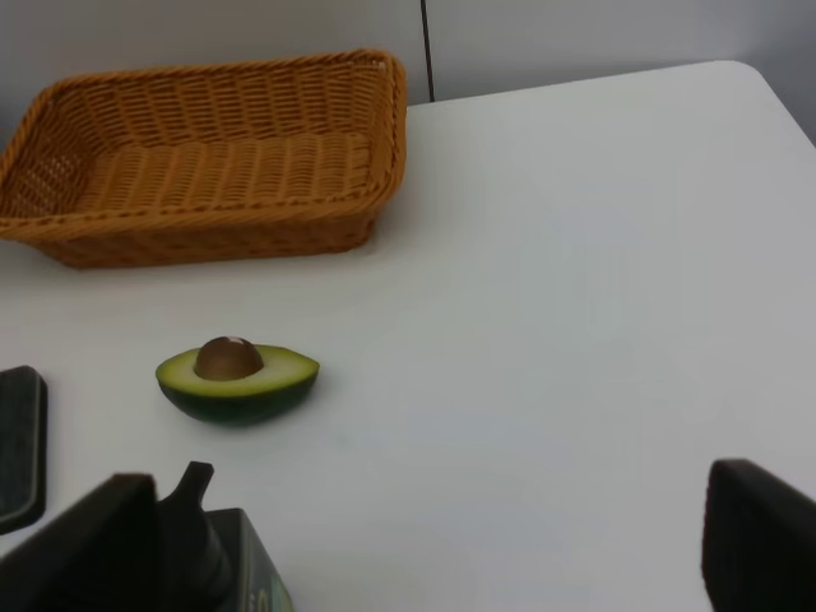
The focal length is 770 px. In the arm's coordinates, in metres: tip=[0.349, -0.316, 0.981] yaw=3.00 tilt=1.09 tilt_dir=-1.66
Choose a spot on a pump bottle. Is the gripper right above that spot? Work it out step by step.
Pump bottle: at (217, 561)
Where the gripper would land: below the image
Gap right in the image ≈ -0.088 m
Gap up in the image ≈ 0.056 m
Image right, in the arm's axes = (cos(yaw), sin(yaw)) = (cos(3.00), sin(3.00)) = (-0.990, 0.141)
Image up, in the arm's axes = (-sin(yaw), cos(yaw)) = (-0.141, -0.990)
Move = gap right × image right + gap up × image up = -0.088 × (-0.990, 0.141) + 0.056 × (-0.141, -0.990) = (0.079, -0.068) m
Target = tip + move = (0.349, -0.316) + (0.079, -0.068) = (0.428, -0.384) m
Distance to move = √(0.079² + (-0.068)²) = 0.104 m
Lined up (within 0.02 m)? 0.104 ≥ 0.02, so no
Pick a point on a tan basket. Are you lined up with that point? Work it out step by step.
Tan basket: at (204, 235)
Where the gripper would land: below the image
Gap right in the image ≈ -0.164 m
Gap up in the image ≈ 0.318 m
Image right, in the arm's axes = (cos(yaw), sin(yaw)) = (cos(3.00), sin(3.00)) = (-0.990, 0.141)
Image up, in the arm's axes = (-sin(yaw), cos(yaw)) = (-0.141, -0.990)
Move = gap right × image right + gap up × image up = -0.164 × (-0.990, 0.141) + 0.318 × (-0.141, -0.990) = (0.118, -0.338) m
Target = tip + move = (0.349, -0.316) + (0.118, -0.338) = (0.467, -0.654) m
Distance to move = √(0.118² + (-0.338)²) = 0.358 m
Lined up (within 0.02 m)? 0.358 ≥ 0.02, so no
